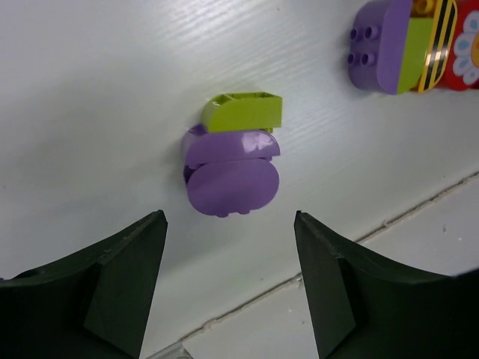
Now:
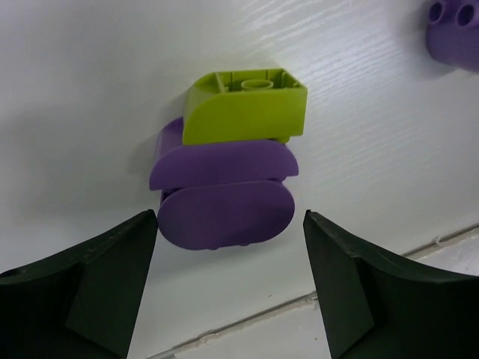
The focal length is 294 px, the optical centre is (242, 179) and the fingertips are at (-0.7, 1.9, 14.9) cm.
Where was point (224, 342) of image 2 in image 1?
[225, 327]
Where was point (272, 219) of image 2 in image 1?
[265, 188]
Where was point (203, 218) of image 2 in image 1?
[220, 187]
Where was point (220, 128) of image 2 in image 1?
[231, 121]
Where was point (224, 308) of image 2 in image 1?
[225, 292]
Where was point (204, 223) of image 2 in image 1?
[220, 190]
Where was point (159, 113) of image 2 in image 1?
[184, 121]
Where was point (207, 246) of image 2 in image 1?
[220, 212]
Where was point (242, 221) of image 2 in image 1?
[245, 189]
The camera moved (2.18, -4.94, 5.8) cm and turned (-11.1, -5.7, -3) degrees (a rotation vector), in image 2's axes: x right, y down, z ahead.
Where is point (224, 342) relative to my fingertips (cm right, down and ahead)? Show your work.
Same point in image 1: (225, 327)
Lens distortion: small
Without the rotation = (225, 327) rotated by (11.1, 5.7, 3) degrees = (249, 261)
Disparity in y = 261 - 342 = -81 px
Pixels from centre = 261 - 179 = 82 px
Depth = (focal length × move down - pixels from centre × move ahead) / disparity = (294 × (-4.94) - 82 × 5.8) / (-81) = (-1452.36 - 475.6) / (-81) = -1927.96 / (-81) = 23.8 cm
Right of the camera = (x - centre x) × depth / focal length = (224 - 242) × 23.8 / 294 = -1.5 cm
Down from the camera = (y - centre y) × depth / focal length = (342 - 179) × 23.8 / 294 = 13.2 cm
Offset = (right, down, depth) - fingertips = (-1.5, 13.2, 23.8) - (-0.7, 1.9, 14.9) = (-0.8, 11.3, 8.9) cm
Between the fingers? no
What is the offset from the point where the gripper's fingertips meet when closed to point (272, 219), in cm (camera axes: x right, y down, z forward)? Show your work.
Same point in image 1: (265, 188)
Lens distortion: small
Without the rotation = (265, 188) rotated by (11.1, 5.7, 3) degrees = (296, 132)
Disparity in y = 132 - 219 = -87 px
Pixels from centre = 132 - 179 = -47 px
Depth = (focal length × move down - pixels from centre × move ahead) / disparity = (294 × (-4.94) - (-47) × 5.8) / (-87) = (-1452.36 - (-272.6)) / (-87) = -1179.76 / (-87) = 13.6 cm
Right of the camera = (x - centre x) × depth / focal length = (272 - 242) × 13.6 / 294 = 1.4 cm
Down from the camera = (y - centre y) × depth / focal length = (219 - 179) × 13.6 / 294 = 1.9 cm
Offset = (right, down, depth) - fingertips = (1.4, 1.9, 13.6) - (-0.7, 1.9, 14.9) = (2.1, 0.0, -1.3) cm
Between the fingers? maybe
